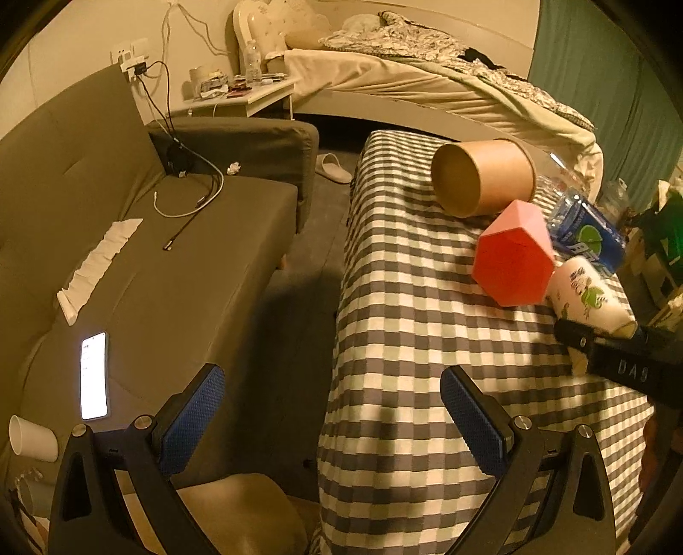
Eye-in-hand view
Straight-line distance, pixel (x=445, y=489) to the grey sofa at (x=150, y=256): 0.605m.
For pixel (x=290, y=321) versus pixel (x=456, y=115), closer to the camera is pixel (x=290, y=321).
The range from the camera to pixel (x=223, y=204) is 0.556m.
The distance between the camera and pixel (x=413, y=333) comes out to 0.162m.
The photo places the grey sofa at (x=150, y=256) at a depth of 0.461m.
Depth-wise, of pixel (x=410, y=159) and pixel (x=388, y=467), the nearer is pixel (x=388, y=467).
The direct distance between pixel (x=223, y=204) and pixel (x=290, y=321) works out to 0.364m.
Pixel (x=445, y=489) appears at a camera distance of 0.105m.
